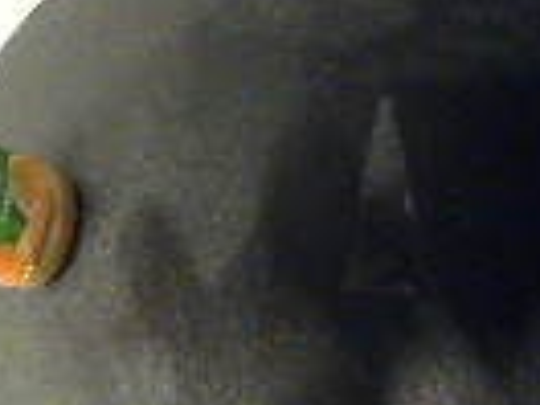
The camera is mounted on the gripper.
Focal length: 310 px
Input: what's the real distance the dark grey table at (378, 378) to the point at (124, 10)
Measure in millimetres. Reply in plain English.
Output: About 298mm apart.
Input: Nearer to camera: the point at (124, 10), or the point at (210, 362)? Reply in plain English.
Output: It looks like the point at (210, 362) is nearer.
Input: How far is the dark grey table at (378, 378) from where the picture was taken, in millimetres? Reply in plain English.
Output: That's 82mm.
